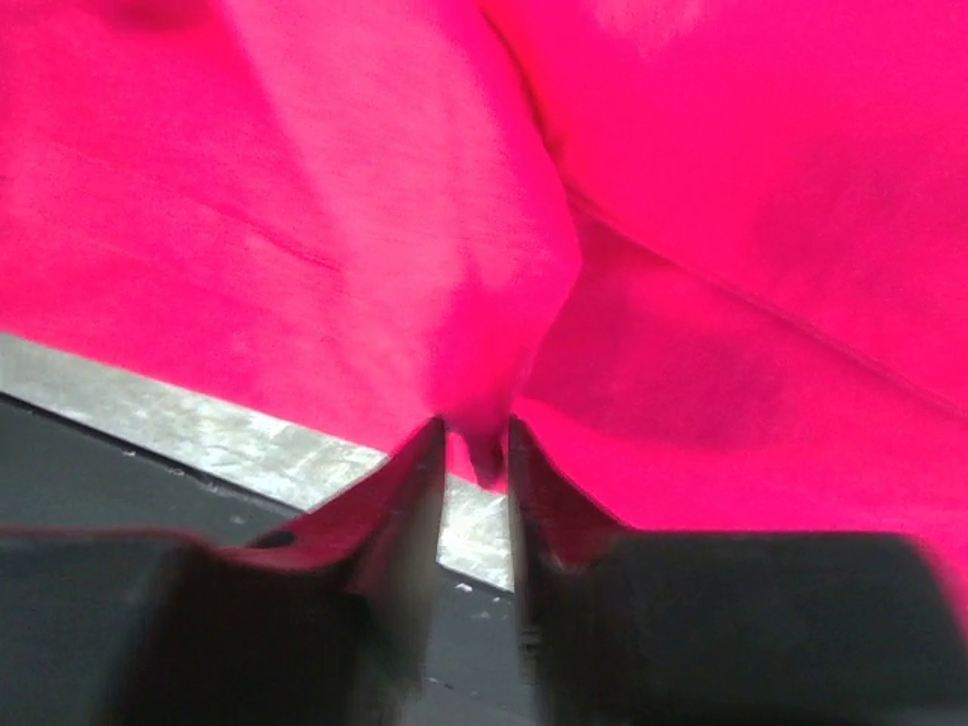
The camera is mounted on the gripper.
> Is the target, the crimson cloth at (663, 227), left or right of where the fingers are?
right
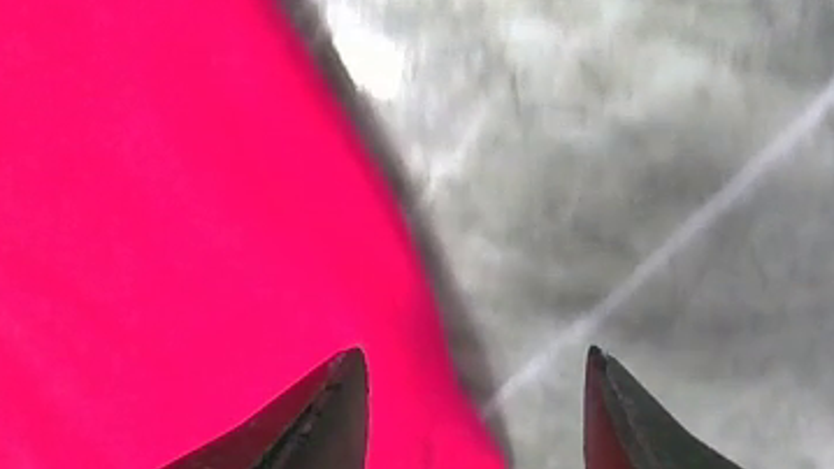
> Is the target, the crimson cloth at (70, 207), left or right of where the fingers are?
left
